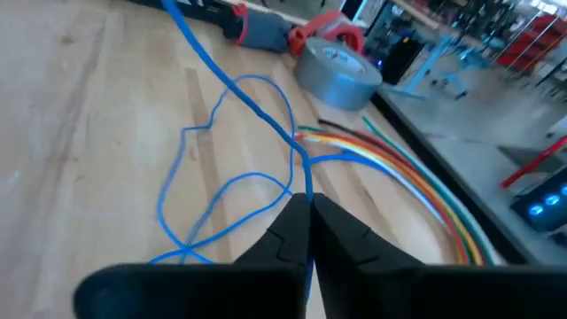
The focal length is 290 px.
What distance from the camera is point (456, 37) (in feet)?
9.122

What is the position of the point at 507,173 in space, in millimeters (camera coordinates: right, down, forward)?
(2123, 154, 2669)

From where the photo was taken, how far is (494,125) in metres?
3.623

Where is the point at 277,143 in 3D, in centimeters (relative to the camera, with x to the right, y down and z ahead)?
(-0.5, -1.4, 31.0)

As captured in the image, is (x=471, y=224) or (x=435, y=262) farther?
(x=471, y=224)

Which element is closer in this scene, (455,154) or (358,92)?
(358,92)

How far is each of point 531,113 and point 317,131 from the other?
597.1 cm

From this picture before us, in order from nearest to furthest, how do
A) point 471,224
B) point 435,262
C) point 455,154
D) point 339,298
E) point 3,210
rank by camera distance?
point 339,298 < point 3,210 < point 435,262 < point 471,224 < point 455,154

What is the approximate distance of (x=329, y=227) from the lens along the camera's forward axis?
0.076 meters

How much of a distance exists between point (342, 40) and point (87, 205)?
495 millimetres

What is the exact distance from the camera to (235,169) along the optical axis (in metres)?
0.258

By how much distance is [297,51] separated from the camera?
498mm

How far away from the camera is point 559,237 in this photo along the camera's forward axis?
6.947 ft

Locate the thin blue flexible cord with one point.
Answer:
(232, 89)

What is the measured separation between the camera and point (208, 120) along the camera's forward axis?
0.963ft

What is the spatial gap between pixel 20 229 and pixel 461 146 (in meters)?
3.181

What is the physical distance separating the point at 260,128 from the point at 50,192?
19.5 cm

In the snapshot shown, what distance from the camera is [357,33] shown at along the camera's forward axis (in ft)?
1.682
